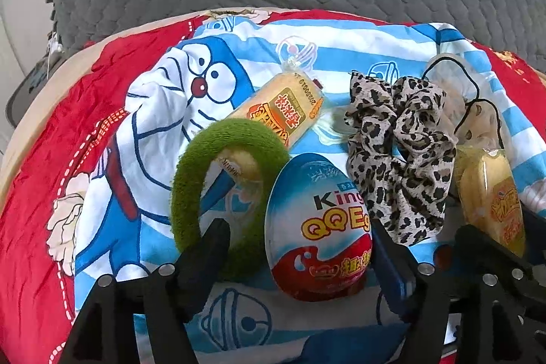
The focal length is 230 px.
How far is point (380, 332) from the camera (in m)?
0.081
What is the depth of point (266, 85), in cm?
14.8
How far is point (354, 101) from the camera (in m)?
0.134
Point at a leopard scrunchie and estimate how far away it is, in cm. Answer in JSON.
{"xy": [406, 194], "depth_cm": 11.6}
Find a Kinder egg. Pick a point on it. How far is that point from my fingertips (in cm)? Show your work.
Where the fingertips would meet: pixel (298, 221), depth ≈ 13.1 cm
Kinder egg: pixel (318, 240), depth ≈ 8.3 cm
Forward = object depth - fingertip depth = 8.3 - 13.1 = -4.8 cm
Right of the fingertips ≈ 0.7 cm
Down from the fingertips ≈ -0.5 cm
Total distance = sqrt(forward^2 + right^2 + down^2) = sqrt((-4.8)^2 + 0.7^2 + (-0.5)^2) = 4.9 cm
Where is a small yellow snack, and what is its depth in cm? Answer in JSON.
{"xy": [488, 192], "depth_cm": 9.5}
